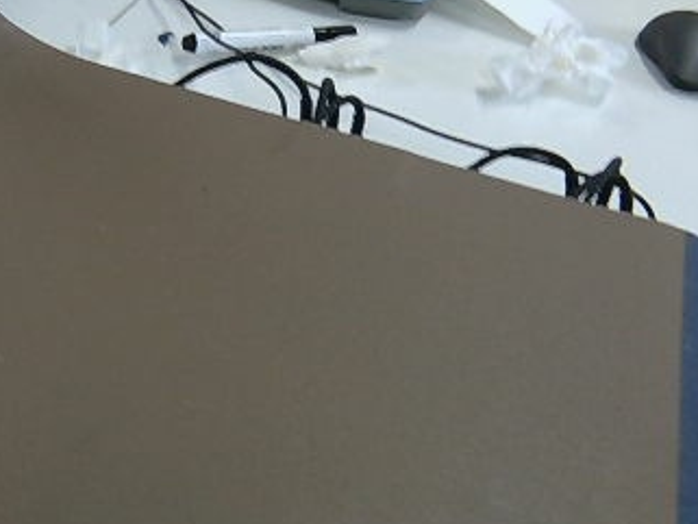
[request] Range to the point at (353, 481)? Answer in centimetres. Answer in JSON.
[reply] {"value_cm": 33.5}
[request] Need to know the nearer one: the point at (120, 483) or the point at (327, 381). Answer in JSON.
[reply] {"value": "point at (120, 483)"}
[request] Give me the range from the camera to the point at (231, 48). Answer in centimetres. Answer in JSON.
[reply] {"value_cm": 73.7}
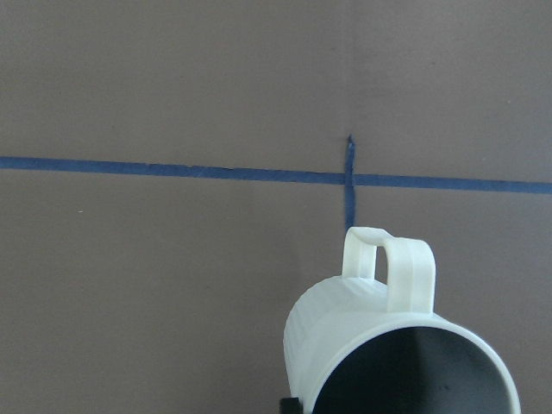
[request] Range to the point at (531, 131)? Answer in centimetres. Answer in JSON.
[reply] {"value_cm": 36.1}
[request] Give me the range from the camera to the point at (3, 15). Answer in centimetres. Answer in JSON.
[reply] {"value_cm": 33.2}
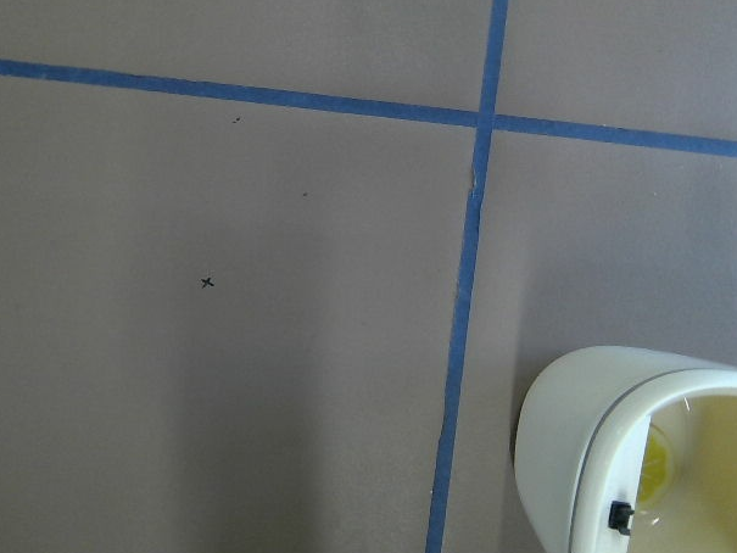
[request] Range to the point at (269, 481)? Answer in centimetres. Answer in JSON.
[reply] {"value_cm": 36.6}
[request] Give me the range from the camera to the point at (726, 543). Answer in centimetres. Answer in JSON.
[reply] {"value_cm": 32.7}
